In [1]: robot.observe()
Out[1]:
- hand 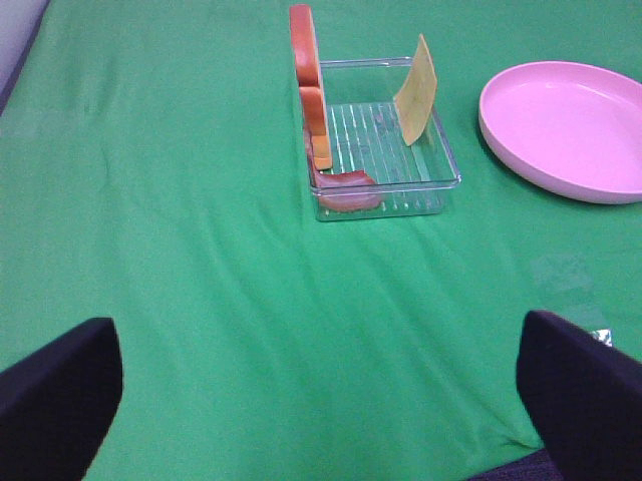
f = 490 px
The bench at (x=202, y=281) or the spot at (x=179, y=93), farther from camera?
the spot at (x=179, y=93)
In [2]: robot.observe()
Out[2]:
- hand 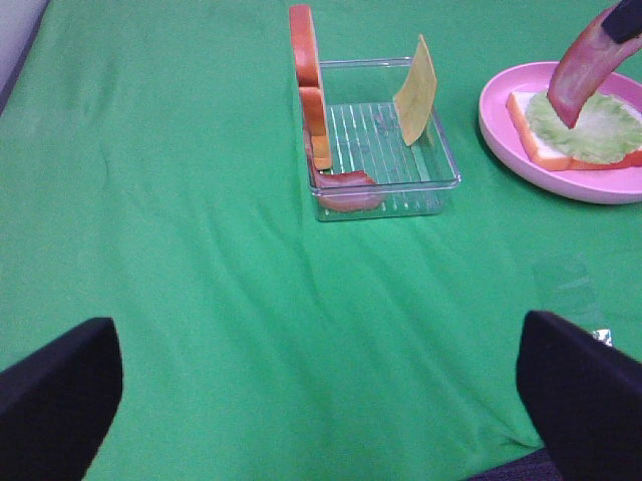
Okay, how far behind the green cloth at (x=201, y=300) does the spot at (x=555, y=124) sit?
~10.2 centimeters
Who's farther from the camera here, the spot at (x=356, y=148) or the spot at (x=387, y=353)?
the spot at (x=356, y=148)
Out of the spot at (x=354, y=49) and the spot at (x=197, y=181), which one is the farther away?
the spot at (x=354, y=49)
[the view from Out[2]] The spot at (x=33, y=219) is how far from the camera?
~45.7 centimeters
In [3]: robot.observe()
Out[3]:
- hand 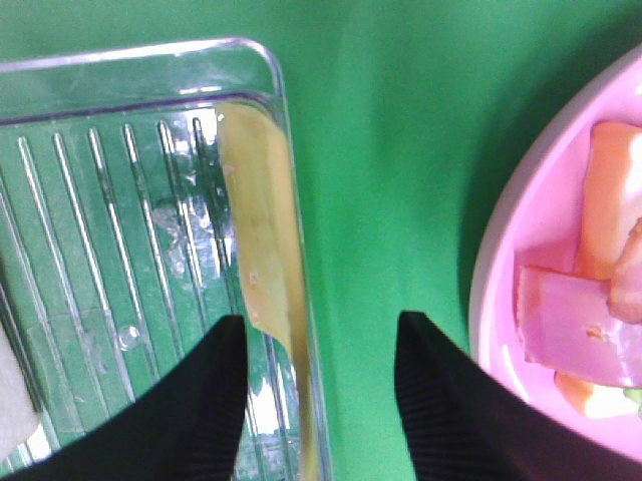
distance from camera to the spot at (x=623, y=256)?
~15.9 centimeters
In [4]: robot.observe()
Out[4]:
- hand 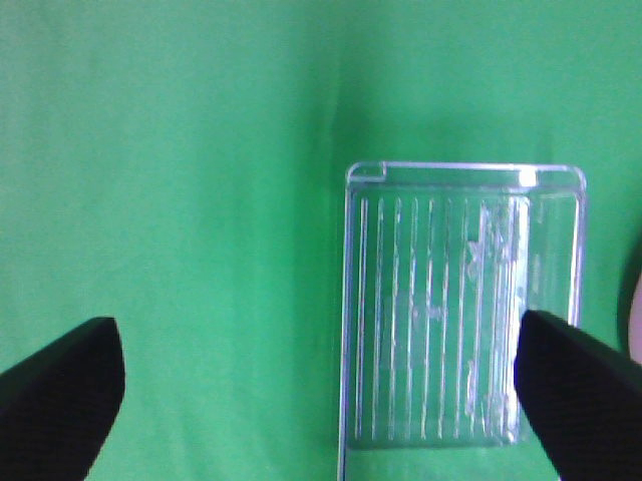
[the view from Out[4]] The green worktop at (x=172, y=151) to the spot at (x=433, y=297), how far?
~19.1 centimeters
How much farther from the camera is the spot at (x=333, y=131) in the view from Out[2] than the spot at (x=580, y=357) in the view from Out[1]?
44.5 centimeters
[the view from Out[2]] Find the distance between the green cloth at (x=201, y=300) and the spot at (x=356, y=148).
~22.9 centimeters
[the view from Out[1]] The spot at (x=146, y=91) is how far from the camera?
~58.0 centimeters
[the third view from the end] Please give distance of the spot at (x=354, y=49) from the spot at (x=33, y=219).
~42.1 centimeters
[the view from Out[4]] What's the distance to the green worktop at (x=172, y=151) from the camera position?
~30.5 centimeters
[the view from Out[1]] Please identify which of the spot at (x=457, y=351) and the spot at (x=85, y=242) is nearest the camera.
the spot at (x=457, y=351)
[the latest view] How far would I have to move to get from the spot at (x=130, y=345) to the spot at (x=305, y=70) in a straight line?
~20.3 centimeters
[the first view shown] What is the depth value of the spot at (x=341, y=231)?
~45.2 centimeters
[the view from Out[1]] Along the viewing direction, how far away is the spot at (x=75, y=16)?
~68.3 centimeters
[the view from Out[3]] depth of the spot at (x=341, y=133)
~17.0 centimeters
